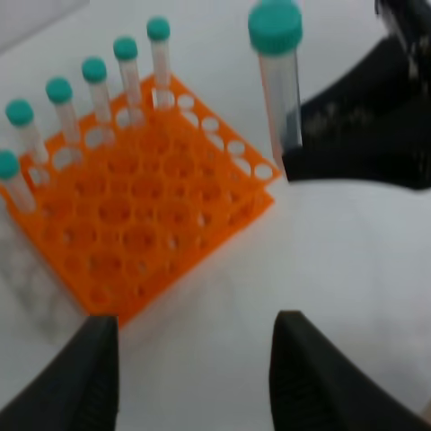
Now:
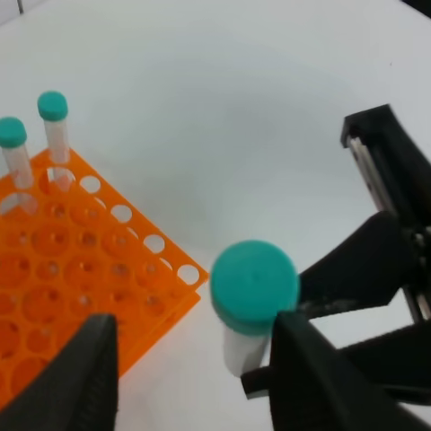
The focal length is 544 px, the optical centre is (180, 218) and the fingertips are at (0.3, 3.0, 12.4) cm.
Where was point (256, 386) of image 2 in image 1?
[295, 170]
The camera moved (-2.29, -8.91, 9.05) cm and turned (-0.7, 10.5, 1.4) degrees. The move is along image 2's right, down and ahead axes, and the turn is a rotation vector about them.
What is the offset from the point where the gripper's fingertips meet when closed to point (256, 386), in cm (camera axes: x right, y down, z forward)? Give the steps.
In image 1: (295, 170)
Lens distortion: small
Corrected for the turn = (295, 170) rotated by (0.7, -10.5, -1.4) degrees = (192, 163)
Disparity in y = 163 − 386 = -223 px
Pixels from centre = 163 − 218 = -55 px
Depth = (focal length × move down − pixels from centre × move ahead) / disparity = (544 × (-8.91) − (-55) × 9.05) / (-223) = (-4847.04 − (-497.75)) / (-223) = -4349.29 / (-223) = 19.5 cm
Right of the camera = (x − centre x) × depth / focal length = (256 − 180) × 19.5 / 544 = 2.7 cm
Down from the camera = (y − centre y) × depth / focal length = (386 − 218) × 19.5 / 544 = 6.0 cm
Offset = (right, down, depth) − fingertips = (2.7, 6.0, 19.5) − (0.3, 3.0, 12.4) = (2.4, 3.0, 7.1) cm
Between the fingers? no
